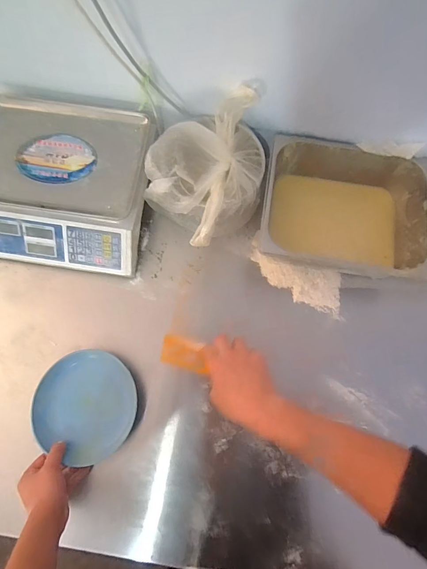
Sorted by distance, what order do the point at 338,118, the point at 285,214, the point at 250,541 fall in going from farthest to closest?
1. the point at 285,214
2. the point at 338,118
3. the point at 250,541

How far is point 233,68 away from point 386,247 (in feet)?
1.624

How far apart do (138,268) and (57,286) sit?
0.565 feet

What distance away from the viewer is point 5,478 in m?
0.595

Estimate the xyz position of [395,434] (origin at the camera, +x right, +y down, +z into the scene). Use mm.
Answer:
(345, 285, 607)

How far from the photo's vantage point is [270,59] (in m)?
0.611

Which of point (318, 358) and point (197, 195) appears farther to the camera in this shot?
point (318, 358)

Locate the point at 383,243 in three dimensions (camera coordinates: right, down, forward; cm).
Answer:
(36.7, -8.8, 68.9)

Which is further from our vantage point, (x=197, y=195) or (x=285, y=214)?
(x=285, y=214)

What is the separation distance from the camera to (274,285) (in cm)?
67.7

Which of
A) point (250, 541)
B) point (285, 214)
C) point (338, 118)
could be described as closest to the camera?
point (250, 541)

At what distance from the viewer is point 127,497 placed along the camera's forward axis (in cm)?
63.3

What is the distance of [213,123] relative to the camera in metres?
0.630

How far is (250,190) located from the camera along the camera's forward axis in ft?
1.929

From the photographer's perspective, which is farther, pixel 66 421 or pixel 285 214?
pixel 285 214

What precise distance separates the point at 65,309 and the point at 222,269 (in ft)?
1.101

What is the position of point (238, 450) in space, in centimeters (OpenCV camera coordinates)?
(4.7, 31.1, 60.0)

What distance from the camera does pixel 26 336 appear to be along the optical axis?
2.125 feet

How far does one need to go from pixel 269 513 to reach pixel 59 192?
2.303 feet

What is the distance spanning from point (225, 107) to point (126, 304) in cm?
43.6

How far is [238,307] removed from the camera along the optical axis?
68.0 centimetres

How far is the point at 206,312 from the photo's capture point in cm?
67.9

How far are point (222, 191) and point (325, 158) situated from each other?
0.875 feet
